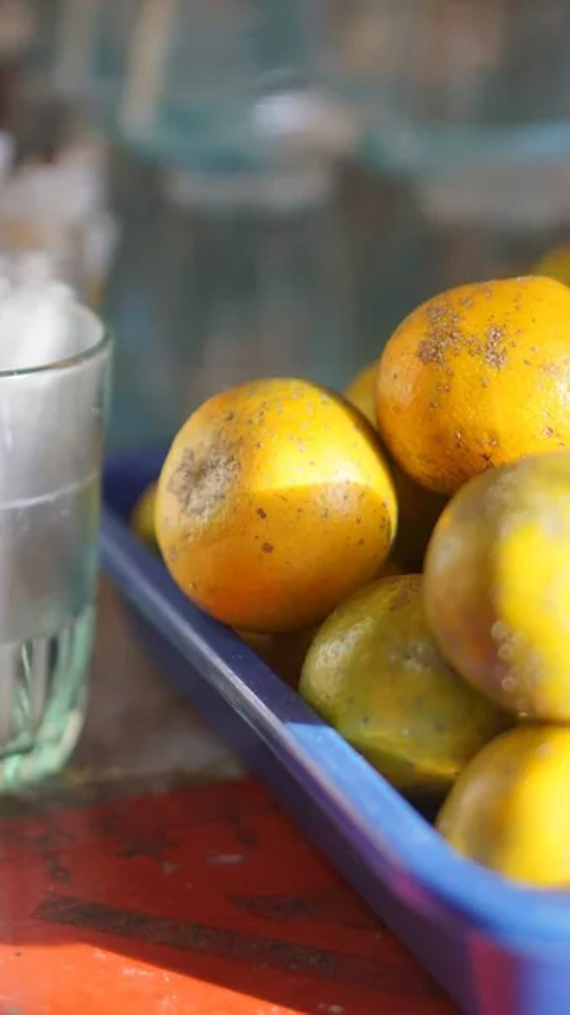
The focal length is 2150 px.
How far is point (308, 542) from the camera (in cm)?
56.2
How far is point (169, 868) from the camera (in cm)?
59.5
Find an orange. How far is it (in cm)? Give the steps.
Position in the image: (274, 504)
Opposite edges: (241, 626), (308, 383)
Apparent size = sqrt((308 - 241)^2 + (626 - 383)^2) = 252 px
Actual size ≈ 6.7 cm
Depth = focal length * actual size / apparent size = 2150 * 6.7 / 252 = 57.2 cm
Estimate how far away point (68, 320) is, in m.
0.619
